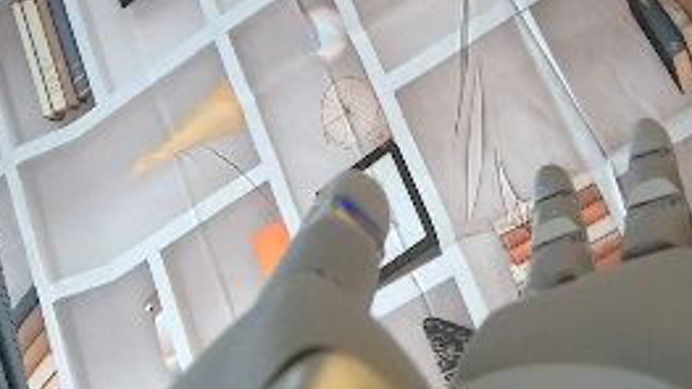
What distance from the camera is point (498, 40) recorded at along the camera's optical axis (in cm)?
51.9

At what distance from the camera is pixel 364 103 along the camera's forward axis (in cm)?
58.4

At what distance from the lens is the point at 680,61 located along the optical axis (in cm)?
44.0

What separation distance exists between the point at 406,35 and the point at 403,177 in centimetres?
12.7

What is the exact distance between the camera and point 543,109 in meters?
0.498

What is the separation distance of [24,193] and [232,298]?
0.966 ft

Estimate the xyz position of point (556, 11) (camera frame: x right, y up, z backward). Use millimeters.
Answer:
(187, 152, -493)

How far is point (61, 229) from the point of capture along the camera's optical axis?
76.5 centimetres

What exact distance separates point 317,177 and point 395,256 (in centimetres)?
10.9

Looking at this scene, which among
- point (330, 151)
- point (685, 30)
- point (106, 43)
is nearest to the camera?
point (685, 30)

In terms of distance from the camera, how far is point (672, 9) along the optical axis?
0.443 metres

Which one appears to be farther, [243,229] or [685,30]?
[243,229]

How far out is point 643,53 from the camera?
17.94 inches

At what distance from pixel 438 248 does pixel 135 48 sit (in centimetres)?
40.5

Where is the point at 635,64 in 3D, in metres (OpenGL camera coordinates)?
(0.249, 0.103, -0.459)

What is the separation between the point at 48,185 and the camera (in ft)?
2.554

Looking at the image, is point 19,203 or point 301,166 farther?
point 19,203

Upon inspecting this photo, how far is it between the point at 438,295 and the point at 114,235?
366mm

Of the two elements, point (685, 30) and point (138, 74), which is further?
point (138, 74)

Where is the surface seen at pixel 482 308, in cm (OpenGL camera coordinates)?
(12.2, -9.4, -52.2)

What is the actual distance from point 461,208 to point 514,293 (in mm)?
84

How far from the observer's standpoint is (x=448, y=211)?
0.538 m

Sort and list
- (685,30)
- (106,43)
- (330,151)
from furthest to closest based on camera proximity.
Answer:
(106,43) > (330,151) > (685,30)
